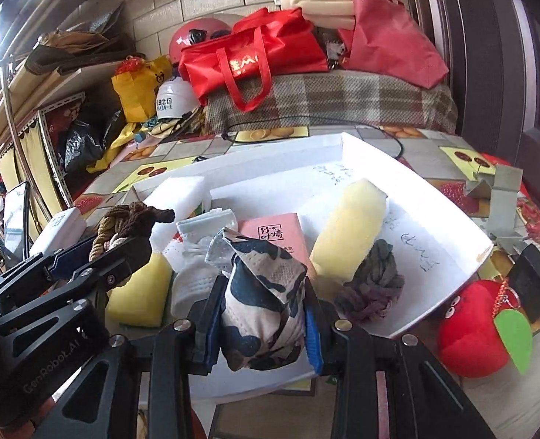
- Camera distance of the spot at 98,276, in cm? Digits only.
= 8.4
- I'd like to know the distance between the spot at 151,178 and the spot at 307,308. Give it in cm. Digits only.
= 25.3
- Compute the depth of the spot at 266,229 in camera coordinates. Give it in cm. Digits only.
= 17.3
- Would you say the spot at 273,64 or the spot at 307,308 is farther from the camera?
= spot at 273,64
- I'm checking: the spot at 294,121 further than 40 cm from the camera?
= yes
- Which one is closer up, the spot at 398,152 or the spot at 151,178?
= spot at 151,178
- Can you measure the spot at 98,276 to the spot at 294,121, in cm? Digits only.
= 59.9
